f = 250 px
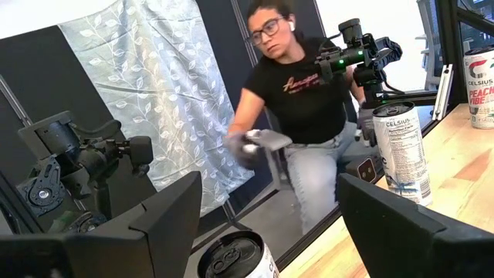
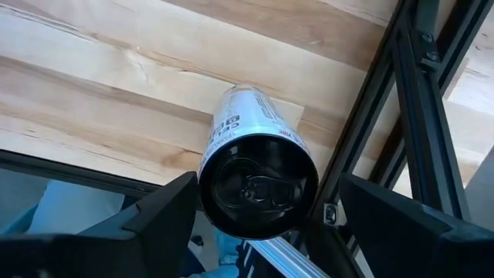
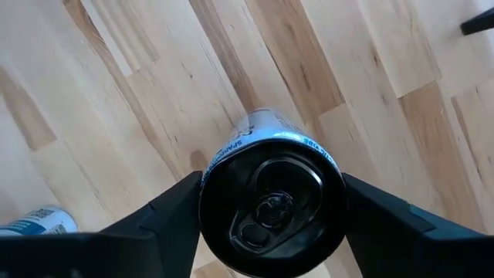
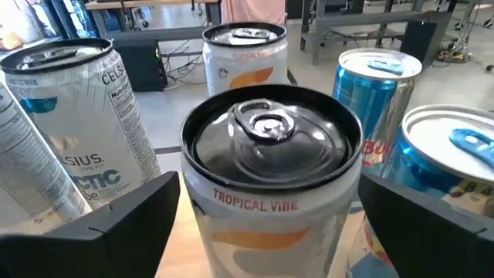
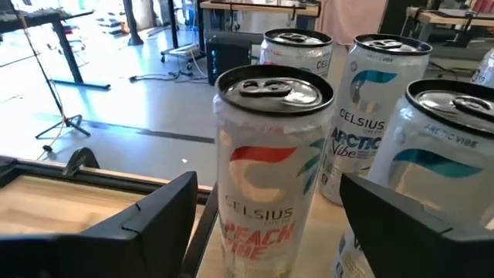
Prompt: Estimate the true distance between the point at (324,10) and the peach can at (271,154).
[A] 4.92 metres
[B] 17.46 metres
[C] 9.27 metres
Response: A

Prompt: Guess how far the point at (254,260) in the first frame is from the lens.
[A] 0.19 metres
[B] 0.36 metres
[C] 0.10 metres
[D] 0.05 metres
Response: A

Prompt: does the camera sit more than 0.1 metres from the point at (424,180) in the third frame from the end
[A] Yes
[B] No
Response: A

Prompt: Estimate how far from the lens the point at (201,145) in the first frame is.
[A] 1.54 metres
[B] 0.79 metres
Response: A

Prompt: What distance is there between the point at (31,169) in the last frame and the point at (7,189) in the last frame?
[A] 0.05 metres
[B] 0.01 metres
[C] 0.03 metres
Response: A

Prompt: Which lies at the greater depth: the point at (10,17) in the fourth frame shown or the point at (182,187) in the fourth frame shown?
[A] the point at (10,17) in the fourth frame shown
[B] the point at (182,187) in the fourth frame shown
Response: A

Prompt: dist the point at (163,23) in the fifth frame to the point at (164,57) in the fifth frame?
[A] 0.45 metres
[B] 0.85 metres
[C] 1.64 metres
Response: C

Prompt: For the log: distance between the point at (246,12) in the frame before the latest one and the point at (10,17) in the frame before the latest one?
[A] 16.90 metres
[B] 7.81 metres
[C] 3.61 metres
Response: C

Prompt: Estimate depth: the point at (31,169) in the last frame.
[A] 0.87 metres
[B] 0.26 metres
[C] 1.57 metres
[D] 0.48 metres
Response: D

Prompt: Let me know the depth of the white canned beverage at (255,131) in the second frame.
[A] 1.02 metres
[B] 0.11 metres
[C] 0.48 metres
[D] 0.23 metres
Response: B

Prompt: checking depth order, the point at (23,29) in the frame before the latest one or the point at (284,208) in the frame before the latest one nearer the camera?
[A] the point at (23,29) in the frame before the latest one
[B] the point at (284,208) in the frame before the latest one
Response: B

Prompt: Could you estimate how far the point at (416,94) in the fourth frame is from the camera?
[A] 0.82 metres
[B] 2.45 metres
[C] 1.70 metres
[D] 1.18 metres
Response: B

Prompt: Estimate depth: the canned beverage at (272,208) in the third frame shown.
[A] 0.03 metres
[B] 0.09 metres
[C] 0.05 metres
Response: B

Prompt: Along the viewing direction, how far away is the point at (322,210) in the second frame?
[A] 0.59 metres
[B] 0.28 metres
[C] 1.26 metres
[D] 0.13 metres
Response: B

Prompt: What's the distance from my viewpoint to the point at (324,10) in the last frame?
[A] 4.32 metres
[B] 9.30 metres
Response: A

